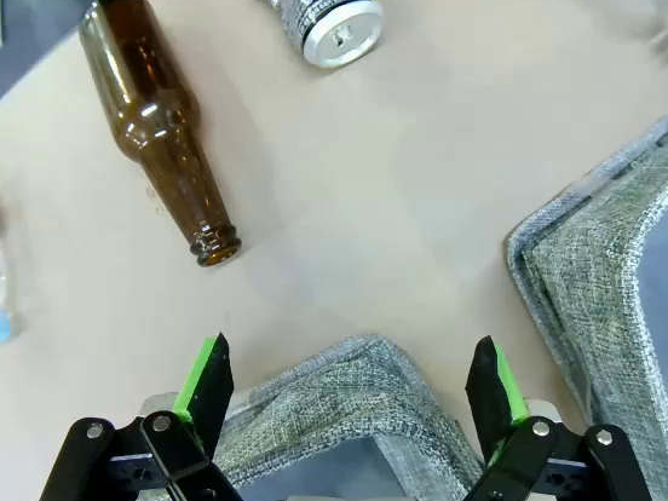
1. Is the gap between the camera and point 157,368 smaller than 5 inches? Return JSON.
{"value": false}
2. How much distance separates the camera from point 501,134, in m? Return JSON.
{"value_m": 0.238}
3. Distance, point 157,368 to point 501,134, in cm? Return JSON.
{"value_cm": 25.1}
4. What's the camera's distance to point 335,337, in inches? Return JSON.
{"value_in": 9.5}
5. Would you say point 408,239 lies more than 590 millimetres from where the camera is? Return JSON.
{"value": false}
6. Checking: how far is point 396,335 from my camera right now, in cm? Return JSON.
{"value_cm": 23.7}
